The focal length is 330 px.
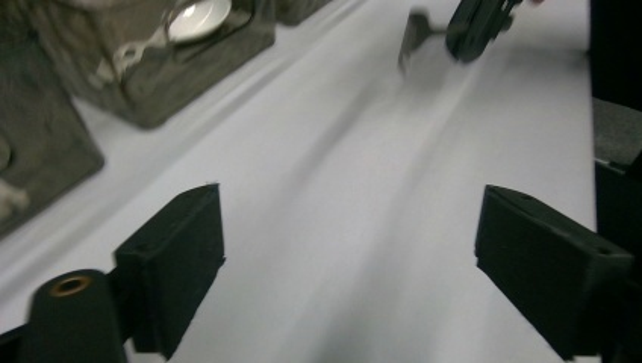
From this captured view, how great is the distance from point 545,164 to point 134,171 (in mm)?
263

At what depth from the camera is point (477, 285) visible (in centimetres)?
16.2

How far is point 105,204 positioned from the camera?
176 millimetres

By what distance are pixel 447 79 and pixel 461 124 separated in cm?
5.9

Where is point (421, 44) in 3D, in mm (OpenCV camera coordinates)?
(69, -94, 224)

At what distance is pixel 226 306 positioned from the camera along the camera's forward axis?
0.147 metres

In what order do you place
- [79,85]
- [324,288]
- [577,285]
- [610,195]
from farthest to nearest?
[610,195]
[79,85]
[324,288]
[577,285]

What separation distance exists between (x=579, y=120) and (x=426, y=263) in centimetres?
19.3

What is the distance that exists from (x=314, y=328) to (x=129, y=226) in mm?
108

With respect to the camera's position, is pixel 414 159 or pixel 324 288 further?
pixel 414 159

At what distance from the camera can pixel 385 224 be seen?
0.181 metres

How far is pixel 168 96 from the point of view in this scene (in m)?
0.213

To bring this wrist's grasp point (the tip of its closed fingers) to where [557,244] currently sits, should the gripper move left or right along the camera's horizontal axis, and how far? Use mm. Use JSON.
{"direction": "right", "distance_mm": 39}

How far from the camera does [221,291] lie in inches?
5.96

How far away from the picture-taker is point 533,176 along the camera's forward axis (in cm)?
21.2

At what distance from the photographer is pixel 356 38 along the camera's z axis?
1.023ft

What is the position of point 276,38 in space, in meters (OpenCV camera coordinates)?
(-0.041, -0.132, 0.301)

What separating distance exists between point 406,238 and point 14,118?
0.192 metres

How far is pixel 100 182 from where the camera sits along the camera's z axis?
0.609 feet

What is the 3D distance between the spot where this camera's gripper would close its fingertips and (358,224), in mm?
69

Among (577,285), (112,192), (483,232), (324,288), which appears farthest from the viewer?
(112,192)

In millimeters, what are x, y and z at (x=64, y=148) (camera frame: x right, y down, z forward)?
(-132, -17, 168)

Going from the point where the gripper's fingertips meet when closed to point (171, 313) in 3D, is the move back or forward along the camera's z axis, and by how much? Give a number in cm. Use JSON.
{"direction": "back", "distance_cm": 4.4}

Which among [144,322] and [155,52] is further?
[155,52]

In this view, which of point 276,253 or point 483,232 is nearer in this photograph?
point 483,232

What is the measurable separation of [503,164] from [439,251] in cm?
8.8

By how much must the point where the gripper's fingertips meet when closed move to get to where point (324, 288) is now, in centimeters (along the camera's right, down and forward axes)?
(-0.8, 4.3, 4.3)
